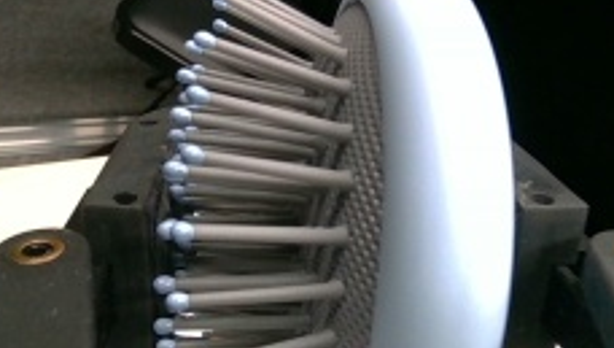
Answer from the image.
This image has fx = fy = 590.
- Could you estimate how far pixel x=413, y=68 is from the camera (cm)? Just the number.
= 7.7
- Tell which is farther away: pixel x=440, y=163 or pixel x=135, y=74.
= pixel x=135, y=74
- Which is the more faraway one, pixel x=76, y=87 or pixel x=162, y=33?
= pixel x=76, y=87
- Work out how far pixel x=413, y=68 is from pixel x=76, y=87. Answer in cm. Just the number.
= 142.1
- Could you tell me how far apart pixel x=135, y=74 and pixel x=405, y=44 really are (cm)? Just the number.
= 150.3
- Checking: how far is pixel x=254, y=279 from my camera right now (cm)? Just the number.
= 8.7
